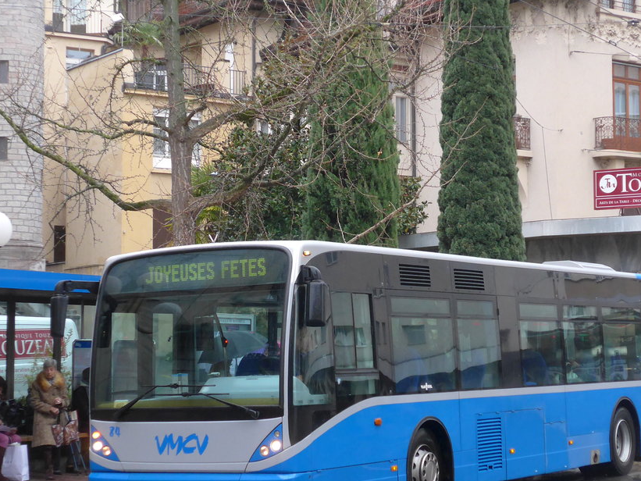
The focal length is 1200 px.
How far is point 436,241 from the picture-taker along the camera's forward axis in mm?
28223

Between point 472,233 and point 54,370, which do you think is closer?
point 54,370

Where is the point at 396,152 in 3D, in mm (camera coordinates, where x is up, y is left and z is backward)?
(1650, -1423, -22521)

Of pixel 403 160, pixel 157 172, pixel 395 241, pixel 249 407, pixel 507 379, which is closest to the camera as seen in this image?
pixel 249 407

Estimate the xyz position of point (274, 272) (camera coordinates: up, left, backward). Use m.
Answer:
(-0.30, 0.43, -11.30)

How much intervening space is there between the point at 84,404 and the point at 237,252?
633 centimetres

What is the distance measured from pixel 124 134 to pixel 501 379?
615cm

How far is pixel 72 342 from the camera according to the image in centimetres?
1852

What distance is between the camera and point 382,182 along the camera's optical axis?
2275cm

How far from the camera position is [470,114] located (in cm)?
2540

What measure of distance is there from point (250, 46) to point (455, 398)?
1736 centimetres

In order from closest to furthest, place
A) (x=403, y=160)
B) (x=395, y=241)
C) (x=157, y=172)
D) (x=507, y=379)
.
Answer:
(x=507, y=379) < (x=395, y=241) < (x=403, y=160) < (x=157, y=172)

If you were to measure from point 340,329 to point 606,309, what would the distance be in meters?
6.29

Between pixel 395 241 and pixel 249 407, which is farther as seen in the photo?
pixel 395 241

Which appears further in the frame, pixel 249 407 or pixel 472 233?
pixel 472 233

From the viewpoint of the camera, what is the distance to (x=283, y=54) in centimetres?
1747

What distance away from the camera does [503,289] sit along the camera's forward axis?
565 inches

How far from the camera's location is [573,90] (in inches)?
1286

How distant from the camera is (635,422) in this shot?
681 inches

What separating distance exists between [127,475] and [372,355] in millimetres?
2657

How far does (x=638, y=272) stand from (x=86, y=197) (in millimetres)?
15872

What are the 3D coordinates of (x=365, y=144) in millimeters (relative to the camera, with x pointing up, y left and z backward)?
(1780, -822, -22149)

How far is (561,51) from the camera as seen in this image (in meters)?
32.5
